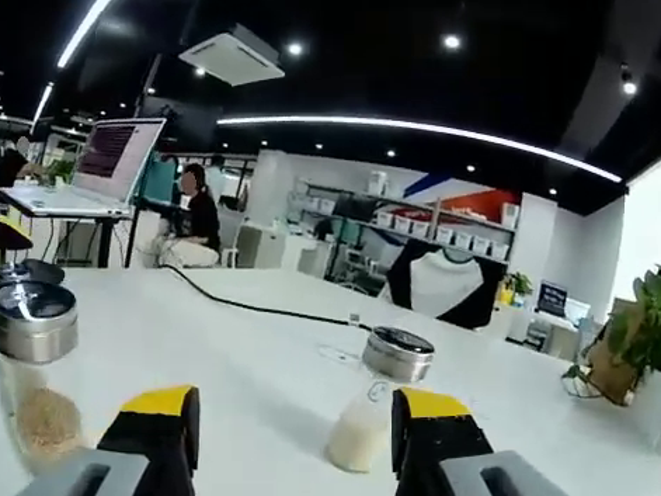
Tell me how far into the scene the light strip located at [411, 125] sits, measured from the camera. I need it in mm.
~3533 mm
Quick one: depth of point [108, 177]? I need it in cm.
~58.5 cm
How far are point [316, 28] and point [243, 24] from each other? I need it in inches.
~31.5 in
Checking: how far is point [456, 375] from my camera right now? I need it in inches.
~18.9 in
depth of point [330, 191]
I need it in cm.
~547.3 cm
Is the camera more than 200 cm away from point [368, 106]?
yes
